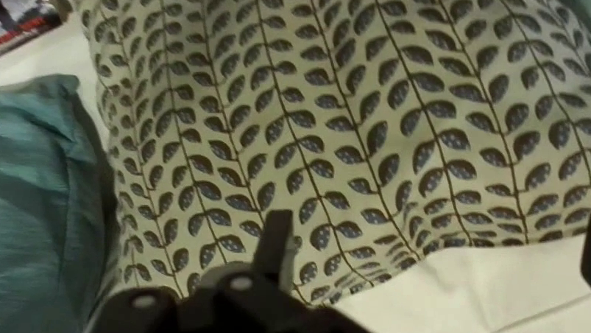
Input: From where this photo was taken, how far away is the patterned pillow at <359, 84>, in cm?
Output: Around 35.9 cm.
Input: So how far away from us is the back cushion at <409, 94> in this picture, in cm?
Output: Depth: 34.3 cm.
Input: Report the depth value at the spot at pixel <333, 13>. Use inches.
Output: Roughly 15.2 in.
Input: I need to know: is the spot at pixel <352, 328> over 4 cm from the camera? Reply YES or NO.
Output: YES
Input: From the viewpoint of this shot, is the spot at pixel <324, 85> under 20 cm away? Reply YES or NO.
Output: NO
